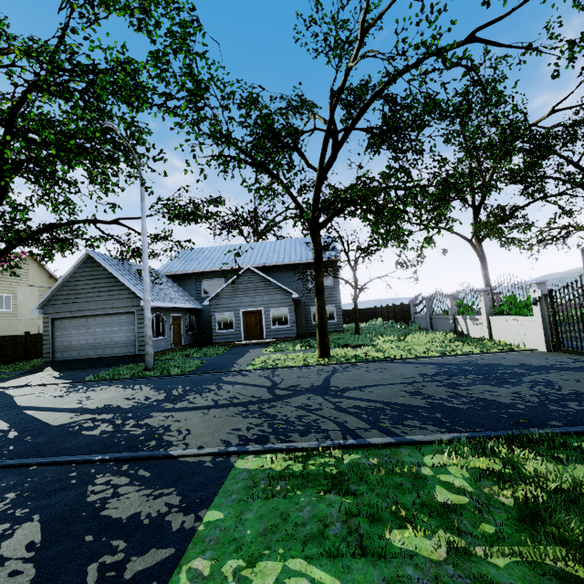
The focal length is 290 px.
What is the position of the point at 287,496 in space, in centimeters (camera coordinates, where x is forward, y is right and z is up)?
(317, -4, -223)

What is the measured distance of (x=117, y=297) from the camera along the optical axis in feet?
54.9

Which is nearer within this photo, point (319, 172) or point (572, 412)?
point (572, 412)

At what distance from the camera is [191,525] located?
281 cm

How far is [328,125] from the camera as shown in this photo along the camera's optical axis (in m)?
11.5

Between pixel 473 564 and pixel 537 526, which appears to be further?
pixel 537 526

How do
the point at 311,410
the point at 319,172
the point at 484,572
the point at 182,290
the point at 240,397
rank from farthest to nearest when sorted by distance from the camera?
the point at 182,290
the point at 319,172
the point at 240,397
the point at 311,410
the point at 484,572

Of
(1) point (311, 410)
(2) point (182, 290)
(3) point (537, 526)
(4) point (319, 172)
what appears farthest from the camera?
(2) point (182, 290)

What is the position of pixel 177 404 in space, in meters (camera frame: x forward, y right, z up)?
(7.38, -2.89, -2.85)

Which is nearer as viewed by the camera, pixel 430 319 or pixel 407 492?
pixel 407 492

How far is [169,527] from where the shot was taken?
2793 millimetres

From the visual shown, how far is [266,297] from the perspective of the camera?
69.8 feet

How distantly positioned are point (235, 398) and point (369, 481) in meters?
4.81

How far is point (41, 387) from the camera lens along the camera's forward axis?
454 inches

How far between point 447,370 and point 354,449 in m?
5.87

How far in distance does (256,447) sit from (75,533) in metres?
2.29

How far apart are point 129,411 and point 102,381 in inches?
234

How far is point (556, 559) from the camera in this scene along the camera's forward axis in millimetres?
2127

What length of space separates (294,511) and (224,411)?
13.1 ft

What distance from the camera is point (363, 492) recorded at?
3086mm

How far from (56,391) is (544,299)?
1785 cm

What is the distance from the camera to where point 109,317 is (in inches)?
661

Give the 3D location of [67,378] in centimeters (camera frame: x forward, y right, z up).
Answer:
(1293, -992, -382)
